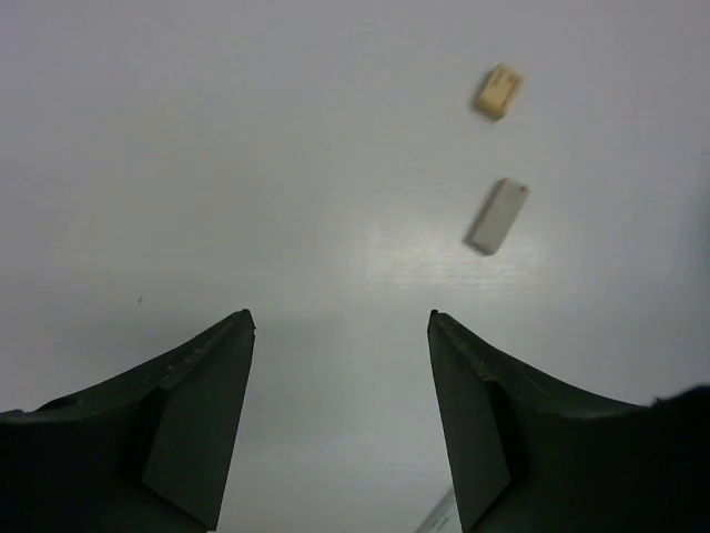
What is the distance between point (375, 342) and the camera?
11.73 inches

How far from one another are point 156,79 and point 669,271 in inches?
15.52

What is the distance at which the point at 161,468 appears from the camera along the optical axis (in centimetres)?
8.1

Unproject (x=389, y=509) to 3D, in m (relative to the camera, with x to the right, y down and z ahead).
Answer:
(0.021, 0.166, 0.296)

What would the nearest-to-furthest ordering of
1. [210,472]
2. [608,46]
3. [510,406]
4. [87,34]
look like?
[510,406]
[210,472]
[87,34]
[608,46]

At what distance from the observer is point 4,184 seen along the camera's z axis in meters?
0.27

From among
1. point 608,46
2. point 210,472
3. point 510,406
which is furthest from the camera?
point 608,46

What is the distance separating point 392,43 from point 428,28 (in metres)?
0.03

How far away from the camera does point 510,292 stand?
0.31 meters

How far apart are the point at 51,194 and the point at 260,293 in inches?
5.73

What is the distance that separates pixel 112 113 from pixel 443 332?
26.8 centimetres

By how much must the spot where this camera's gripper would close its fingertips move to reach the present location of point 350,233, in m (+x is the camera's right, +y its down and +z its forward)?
(0.000, -0.041, 0.149)

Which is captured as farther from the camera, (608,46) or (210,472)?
(608,46)

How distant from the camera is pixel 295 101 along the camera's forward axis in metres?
0.30

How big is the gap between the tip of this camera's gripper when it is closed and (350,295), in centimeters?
14.7

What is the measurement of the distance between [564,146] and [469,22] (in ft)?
0.37

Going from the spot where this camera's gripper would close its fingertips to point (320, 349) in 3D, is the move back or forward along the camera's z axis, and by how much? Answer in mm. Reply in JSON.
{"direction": "forward", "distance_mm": 144}

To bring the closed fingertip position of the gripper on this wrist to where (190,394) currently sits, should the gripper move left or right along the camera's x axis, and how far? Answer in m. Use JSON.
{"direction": "left", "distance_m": 0.030}

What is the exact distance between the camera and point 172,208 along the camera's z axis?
11.16 inches

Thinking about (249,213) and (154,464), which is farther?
(249,213)

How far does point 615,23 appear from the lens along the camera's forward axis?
1.079 feet

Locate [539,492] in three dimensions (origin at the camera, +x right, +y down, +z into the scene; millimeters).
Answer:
(27, 34, 64)

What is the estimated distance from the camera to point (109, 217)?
0.28 m

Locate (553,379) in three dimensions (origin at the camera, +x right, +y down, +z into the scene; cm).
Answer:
(3.8, 2.2, 8.6)

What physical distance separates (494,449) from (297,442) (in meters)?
0.23

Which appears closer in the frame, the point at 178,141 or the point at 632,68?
the point at 178,141

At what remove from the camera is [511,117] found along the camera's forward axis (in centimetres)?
31.6
